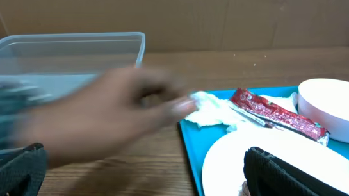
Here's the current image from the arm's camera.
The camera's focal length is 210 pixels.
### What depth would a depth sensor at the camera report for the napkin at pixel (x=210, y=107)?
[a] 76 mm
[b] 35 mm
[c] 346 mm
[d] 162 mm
[c]

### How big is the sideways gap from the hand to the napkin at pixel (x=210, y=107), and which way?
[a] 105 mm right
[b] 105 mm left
[a]

